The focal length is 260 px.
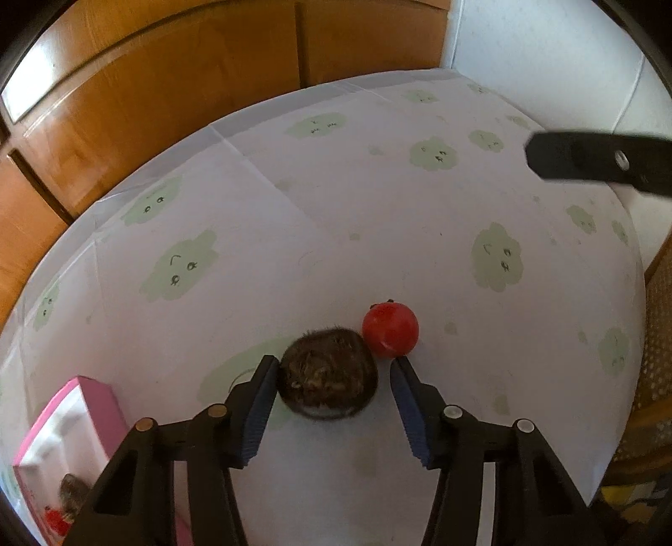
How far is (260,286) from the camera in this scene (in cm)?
14.8

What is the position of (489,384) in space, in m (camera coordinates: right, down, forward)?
(0.089, 0.052, 0.121)

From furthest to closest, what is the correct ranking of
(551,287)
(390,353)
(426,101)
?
(426,101) > (551,287) > (390,353)

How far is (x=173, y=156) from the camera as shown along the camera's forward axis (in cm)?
21.4

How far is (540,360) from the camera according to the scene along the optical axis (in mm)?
124

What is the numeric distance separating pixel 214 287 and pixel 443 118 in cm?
31.8

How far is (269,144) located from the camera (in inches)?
8.30

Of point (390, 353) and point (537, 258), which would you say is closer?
point (390, 353)

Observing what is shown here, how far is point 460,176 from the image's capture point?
0.641 feet

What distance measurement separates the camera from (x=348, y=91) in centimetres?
27.0

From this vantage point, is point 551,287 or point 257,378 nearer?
point 257,378

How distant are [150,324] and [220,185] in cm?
12.4

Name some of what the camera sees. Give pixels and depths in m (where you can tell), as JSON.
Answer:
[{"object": "small red tomato", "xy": [391, 330], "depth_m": 0.113}, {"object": "dark brown wrinkled fruit", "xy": [328, 374], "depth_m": 0.103}, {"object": "pink tray", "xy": [96, 395]}]

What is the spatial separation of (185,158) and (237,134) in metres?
0.060

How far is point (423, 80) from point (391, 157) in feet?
0.976

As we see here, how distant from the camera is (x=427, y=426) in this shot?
0.068 meters

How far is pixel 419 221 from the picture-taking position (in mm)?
170

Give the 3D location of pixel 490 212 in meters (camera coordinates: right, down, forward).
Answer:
(0.130, -0.067, 0.178)
